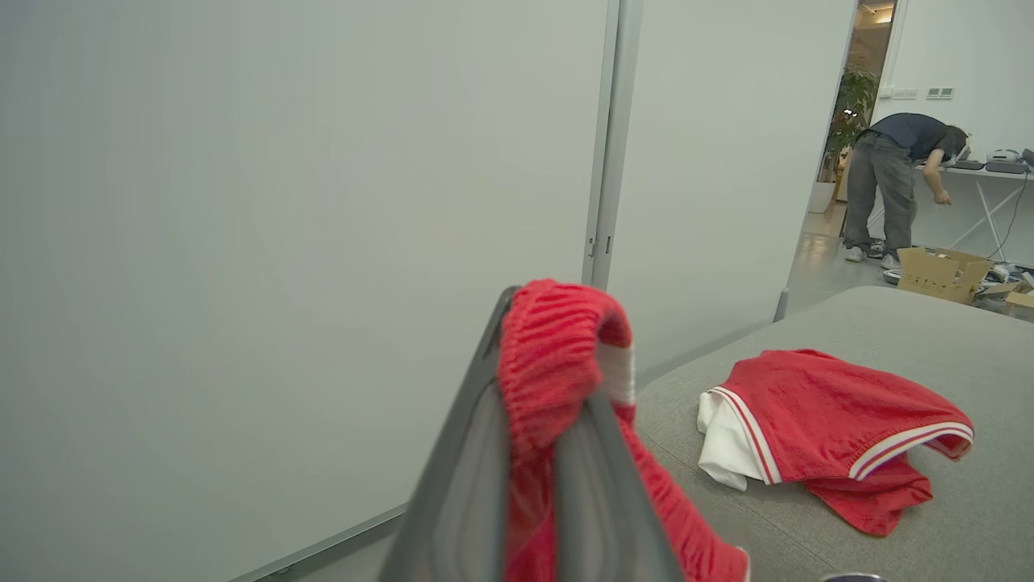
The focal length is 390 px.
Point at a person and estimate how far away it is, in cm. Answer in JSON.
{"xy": [893, 187], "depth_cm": 219.0}
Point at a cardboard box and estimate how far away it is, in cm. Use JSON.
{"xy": [942, 270], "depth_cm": 164.7}
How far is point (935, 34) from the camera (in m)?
2.42
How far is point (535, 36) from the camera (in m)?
0.56
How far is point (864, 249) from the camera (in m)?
2.47
